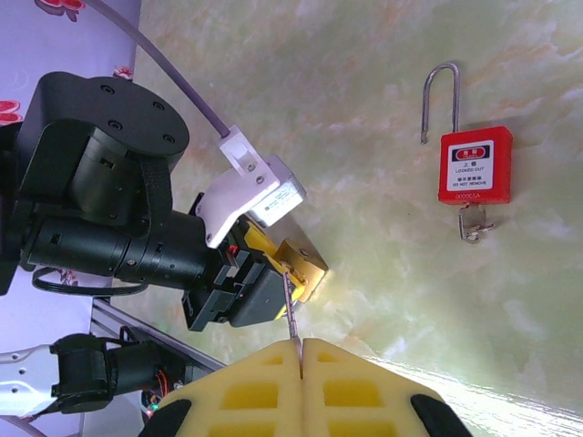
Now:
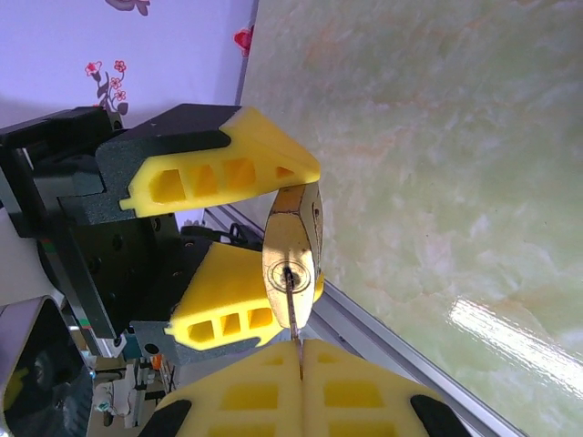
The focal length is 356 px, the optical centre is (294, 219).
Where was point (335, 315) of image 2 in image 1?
hidden
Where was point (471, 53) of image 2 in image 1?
[291, 158]
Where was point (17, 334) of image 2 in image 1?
out of view
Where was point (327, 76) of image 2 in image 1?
[193, 180]
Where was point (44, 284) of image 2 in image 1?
out of view
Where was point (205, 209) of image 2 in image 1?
[91, 320]
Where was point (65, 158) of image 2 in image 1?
moved
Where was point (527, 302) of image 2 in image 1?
[360, 335]
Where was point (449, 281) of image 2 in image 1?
[309, 333]
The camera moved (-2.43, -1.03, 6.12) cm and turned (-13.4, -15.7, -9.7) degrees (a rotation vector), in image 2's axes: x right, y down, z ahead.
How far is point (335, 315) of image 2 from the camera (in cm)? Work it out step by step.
Same point in image 1: hidden, so can't triangulate
Depth ≈ 37.9 cm
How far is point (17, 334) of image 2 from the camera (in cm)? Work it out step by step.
Same point in image 1: out of view, so can't triangulate
Depth ≈ 9.0 cm
